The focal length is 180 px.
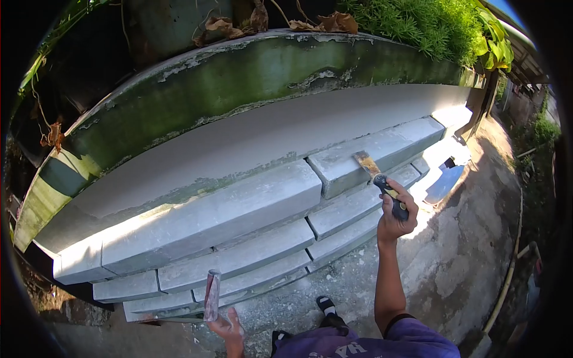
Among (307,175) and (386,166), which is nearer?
(307,175)

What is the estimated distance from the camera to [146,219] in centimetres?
32.8

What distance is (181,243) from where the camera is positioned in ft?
1.026

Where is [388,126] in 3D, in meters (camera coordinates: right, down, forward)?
(0.313, -0.167, 0.487)

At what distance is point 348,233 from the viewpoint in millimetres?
847

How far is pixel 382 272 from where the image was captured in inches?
13.43

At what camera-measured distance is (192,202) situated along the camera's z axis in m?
0.360

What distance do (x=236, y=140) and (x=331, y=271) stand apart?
142.4 cm

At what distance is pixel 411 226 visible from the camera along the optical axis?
0.851ft

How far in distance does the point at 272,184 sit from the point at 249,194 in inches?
2.07

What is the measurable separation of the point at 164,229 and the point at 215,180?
6.16 inches

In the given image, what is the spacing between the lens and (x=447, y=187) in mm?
1356

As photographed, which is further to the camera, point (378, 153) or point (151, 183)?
point (378, 153)

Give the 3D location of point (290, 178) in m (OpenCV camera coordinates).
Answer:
(0.008, -0.003, 0.386)

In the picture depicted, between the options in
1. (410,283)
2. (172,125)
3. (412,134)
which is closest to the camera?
(172,125)

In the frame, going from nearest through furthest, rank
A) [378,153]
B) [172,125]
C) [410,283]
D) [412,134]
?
[172,125], [378,153], [412,134], [410,283]

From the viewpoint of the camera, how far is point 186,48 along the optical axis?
0.536 ft

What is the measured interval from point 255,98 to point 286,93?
0.036 metres

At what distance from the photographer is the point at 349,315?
1.128 meters

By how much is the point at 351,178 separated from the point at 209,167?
31.0cm

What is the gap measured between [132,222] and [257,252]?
1.270 feet

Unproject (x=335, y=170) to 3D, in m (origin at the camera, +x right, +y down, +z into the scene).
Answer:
(0.105, -0.021, 0.390)

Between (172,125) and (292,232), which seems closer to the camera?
(172,125)
